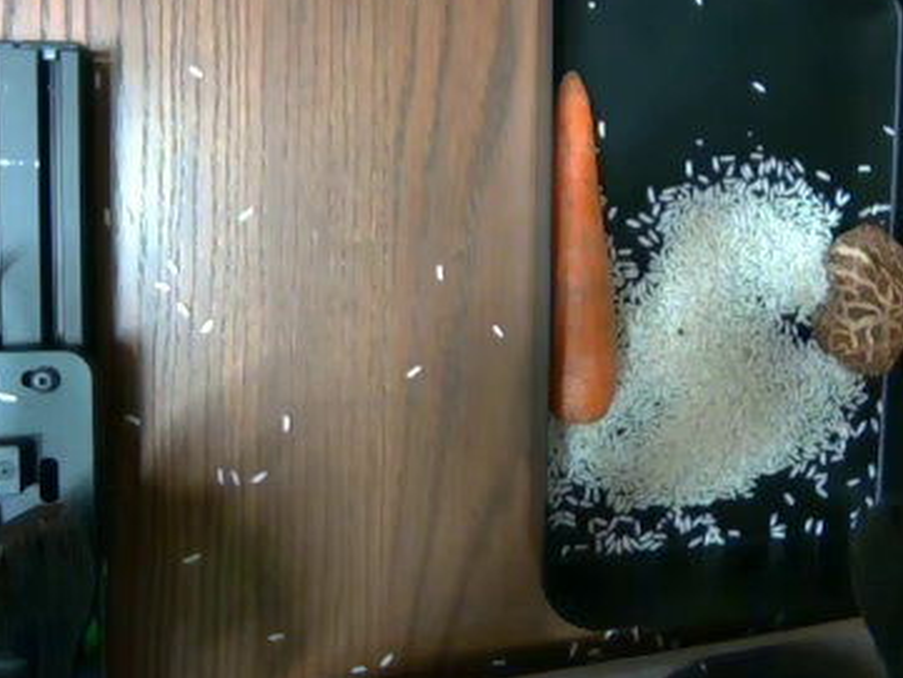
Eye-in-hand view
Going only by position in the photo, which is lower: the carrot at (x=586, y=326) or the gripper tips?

the gripper tips

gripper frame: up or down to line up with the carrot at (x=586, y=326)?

down

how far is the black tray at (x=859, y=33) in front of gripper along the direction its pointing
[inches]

roughly 11.4 in

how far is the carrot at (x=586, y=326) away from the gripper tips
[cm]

roughly 22.0 cm

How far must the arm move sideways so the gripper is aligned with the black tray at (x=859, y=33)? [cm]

right by 16.8 cm

